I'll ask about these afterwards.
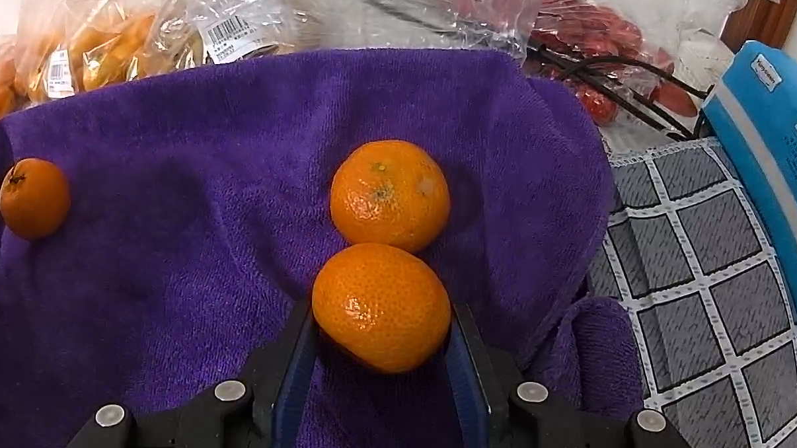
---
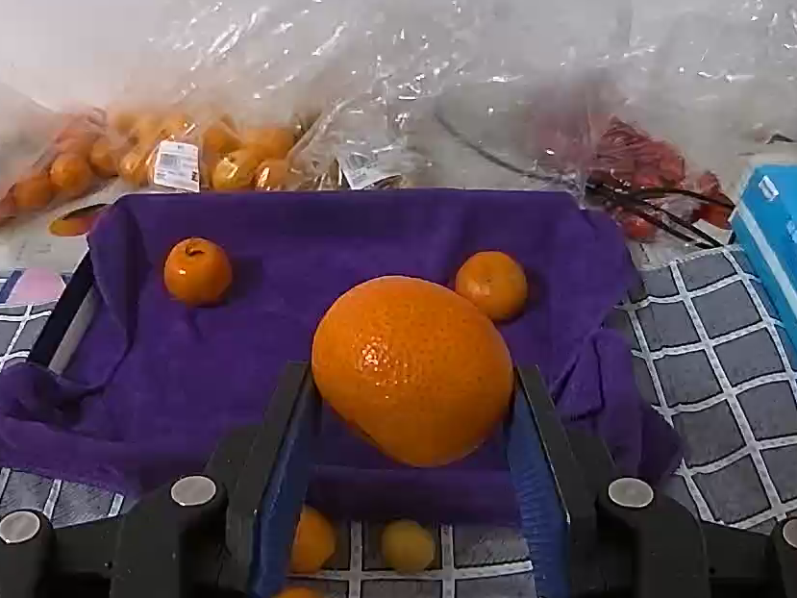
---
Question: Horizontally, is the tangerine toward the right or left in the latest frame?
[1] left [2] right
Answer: [1]

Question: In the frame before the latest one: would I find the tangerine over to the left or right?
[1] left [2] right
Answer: [1]

